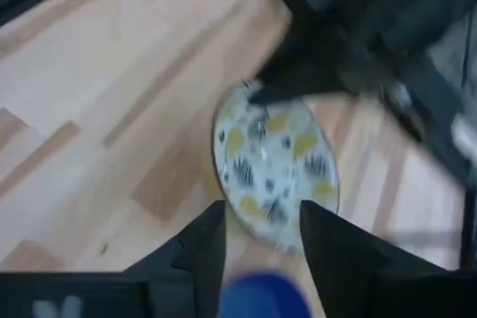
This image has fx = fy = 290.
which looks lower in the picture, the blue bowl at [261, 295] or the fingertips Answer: The blue bowl at [261, 295] is lower in the picture.
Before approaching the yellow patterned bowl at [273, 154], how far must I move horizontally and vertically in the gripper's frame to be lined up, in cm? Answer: Move the gripper 2.0 cm right and 2.3 cm down.
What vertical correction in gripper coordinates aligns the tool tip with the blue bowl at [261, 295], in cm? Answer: In the end effector's frame, the vertical correction needed to align with the blue bowl at [261, 295] is 18.7 cm down.
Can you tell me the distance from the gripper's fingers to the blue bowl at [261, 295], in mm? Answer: Around 235 mm to the blue bowl at [261, 295].
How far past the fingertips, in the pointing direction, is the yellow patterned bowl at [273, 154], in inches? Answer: Approx. 5.1 in.
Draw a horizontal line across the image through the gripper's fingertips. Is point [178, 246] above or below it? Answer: In the image, point [178, 246] is below the gripper's fingertips.
